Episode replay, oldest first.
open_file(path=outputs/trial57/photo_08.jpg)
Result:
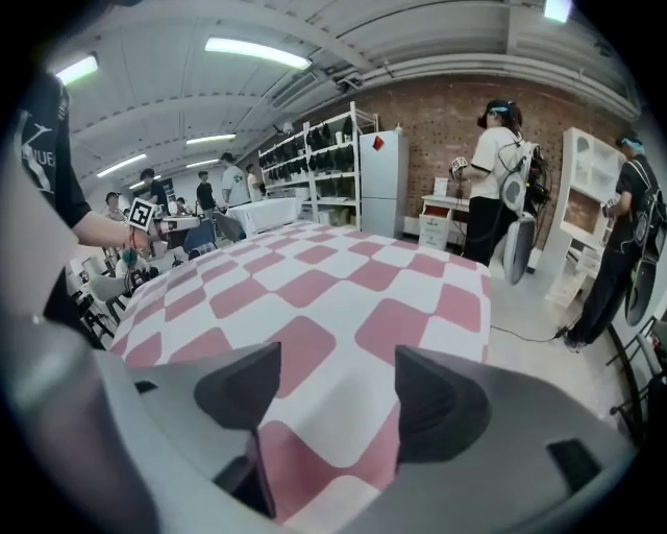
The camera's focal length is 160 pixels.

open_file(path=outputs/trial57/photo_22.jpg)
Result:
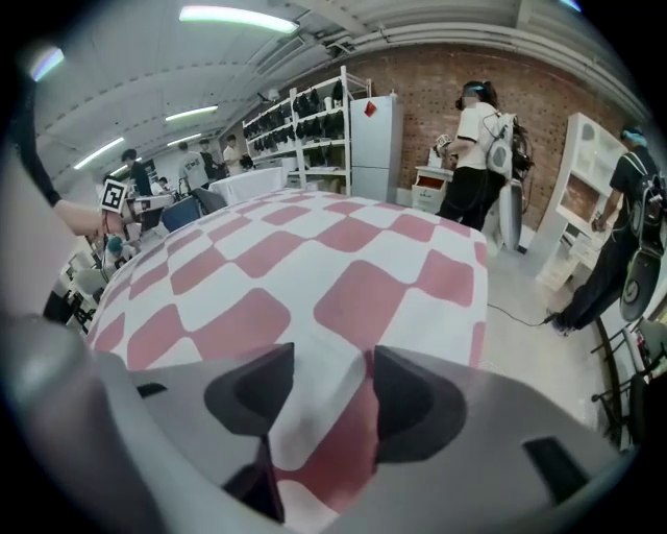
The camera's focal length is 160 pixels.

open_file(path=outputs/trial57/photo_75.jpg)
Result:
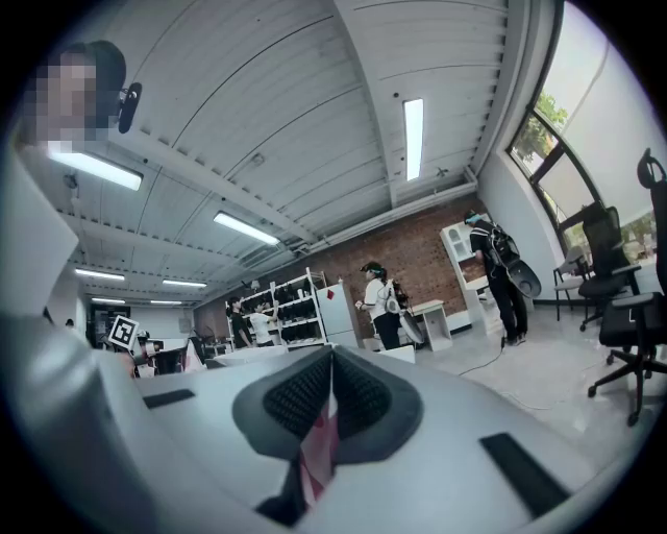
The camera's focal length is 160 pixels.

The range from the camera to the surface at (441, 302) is two hundred twelve centimetres.
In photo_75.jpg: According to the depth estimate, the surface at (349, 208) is three hundred one centimetres from the camera.
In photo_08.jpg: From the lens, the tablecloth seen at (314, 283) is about twenty-five centimetres away.
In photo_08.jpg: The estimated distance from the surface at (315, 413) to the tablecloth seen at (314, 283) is eighteen centimetres.
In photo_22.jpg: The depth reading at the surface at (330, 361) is nine centimetres.
